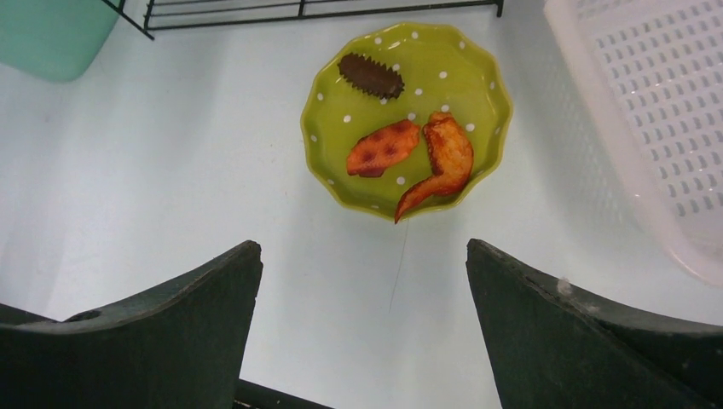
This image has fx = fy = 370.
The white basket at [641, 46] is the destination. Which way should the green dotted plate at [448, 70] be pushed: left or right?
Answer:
right
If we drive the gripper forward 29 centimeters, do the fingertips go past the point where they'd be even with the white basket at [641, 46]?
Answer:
yes
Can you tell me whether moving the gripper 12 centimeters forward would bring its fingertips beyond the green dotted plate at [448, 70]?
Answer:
no
